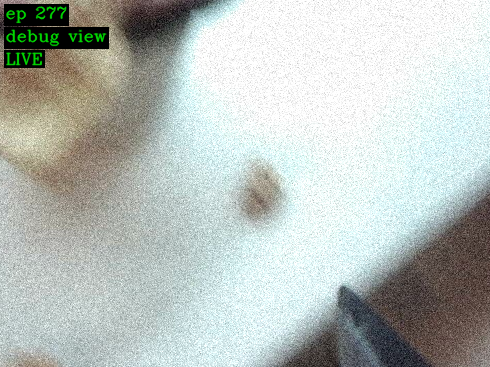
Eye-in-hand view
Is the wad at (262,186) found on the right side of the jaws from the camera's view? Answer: Yes.
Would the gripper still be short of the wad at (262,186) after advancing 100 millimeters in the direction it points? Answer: Yes.
